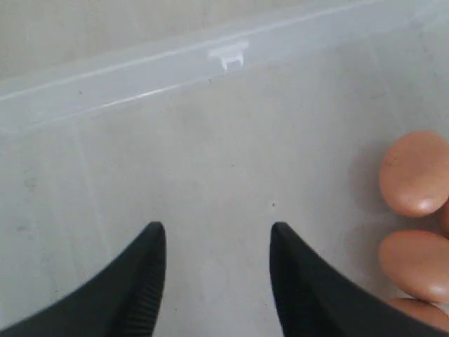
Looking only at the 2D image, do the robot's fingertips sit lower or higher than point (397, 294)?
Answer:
higher
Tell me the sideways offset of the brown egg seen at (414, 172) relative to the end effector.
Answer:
11.5 cm to the right
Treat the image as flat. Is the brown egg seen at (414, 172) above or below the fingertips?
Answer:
above
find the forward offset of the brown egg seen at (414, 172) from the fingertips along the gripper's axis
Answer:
around 8.9 cm
